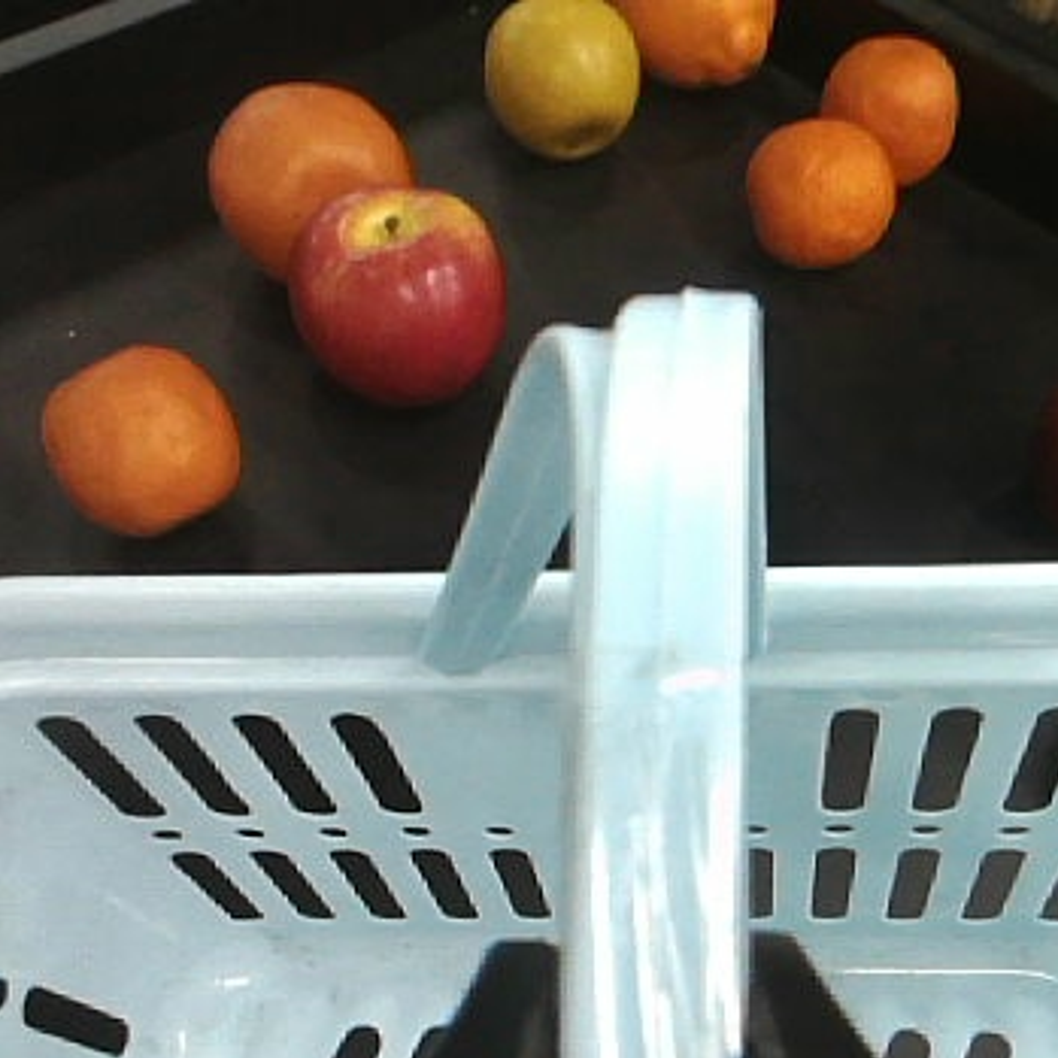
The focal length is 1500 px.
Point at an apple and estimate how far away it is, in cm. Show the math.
Location: (395, 280)
Opposite edges: (397, 189), (397, 404)
Size in pixels = 404 - 189 = 215 px
True size: about 9.2 cm
Depth = focal length * true size / size in pixels = 1500 * 9.2 / 215 = 64.2 cm
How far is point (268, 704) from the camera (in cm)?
24.9
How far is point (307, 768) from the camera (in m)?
0.28
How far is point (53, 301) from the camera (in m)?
0.73
